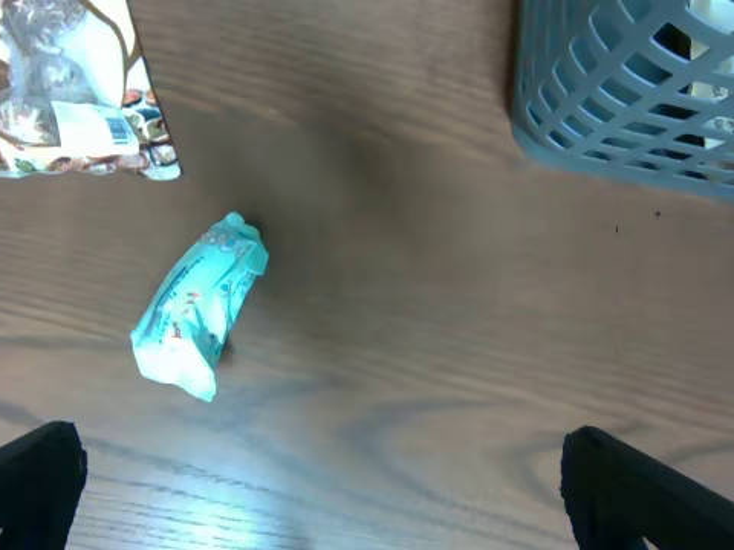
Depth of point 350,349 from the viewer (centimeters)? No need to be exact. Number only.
35
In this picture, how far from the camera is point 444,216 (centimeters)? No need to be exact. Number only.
38
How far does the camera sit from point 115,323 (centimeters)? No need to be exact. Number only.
32
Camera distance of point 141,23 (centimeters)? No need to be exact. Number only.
37
